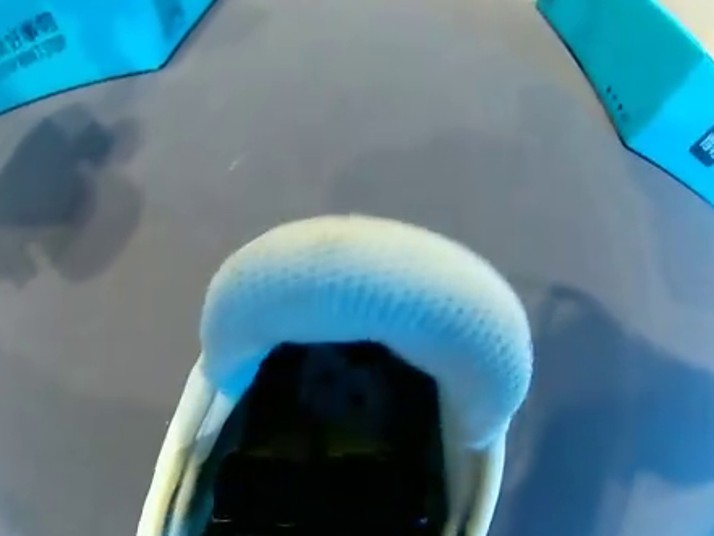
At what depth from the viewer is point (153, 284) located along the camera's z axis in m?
0.14

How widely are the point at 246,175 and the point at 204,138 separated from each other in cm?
4.3

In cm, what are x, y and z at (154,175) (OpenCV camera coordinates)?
(-11.5, -5.6, 16.7)

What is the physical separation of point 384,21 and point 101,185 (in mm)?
264

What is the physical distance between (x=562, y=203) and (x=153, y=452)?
271 mm

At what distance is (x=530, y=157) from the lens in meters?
0.20

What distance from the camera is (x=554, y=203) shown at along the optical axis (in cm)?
19.2

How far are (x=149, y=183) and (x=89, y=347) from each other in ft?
0.32

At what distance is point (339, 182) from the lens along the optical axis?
176 millimetres

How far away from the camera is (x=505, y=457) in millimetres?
135

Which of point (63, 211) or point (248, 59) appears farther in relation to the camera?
point (248, 59)

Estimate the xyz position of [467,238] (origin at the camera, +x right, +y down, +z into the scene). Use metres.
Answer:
(0.058, -0.016, 0.172)

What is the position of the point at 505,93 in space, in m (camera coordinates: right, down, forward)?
(0.121, -0.140, 0.227)

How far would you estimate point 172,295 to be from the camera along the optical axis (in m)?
0.14

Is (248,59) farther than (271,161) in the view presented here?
Yes

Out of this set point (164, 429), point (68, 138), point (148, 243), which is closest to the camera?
point (164, 429)

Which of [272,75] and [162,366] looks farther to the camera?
[272,75]

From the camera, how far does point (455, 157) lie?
192mm

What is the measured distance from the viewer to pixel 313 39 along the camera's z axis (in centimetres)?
22.6

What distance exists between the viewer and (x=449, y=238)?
171 mm

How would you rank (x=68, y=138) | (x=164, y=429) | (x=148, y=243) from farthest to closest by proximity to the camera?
(x=68, y=138) > (x=148, y=243) > (x=164, y=429)

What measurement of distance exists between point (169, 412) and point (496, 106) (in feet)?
0.92
